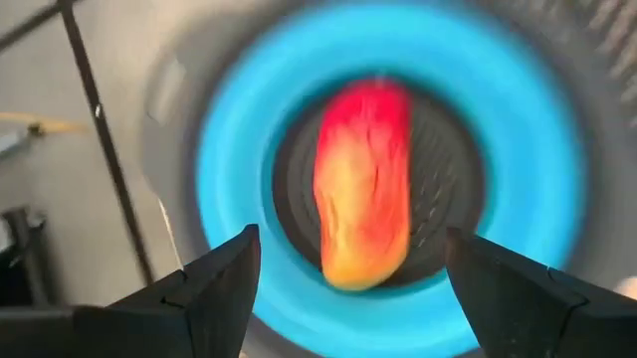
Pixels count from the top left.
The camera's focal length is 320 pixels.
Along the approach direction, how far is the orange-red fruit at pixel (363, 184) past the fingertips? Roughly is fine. ~7 cm
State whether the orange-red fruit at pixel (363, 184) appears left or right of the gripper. right
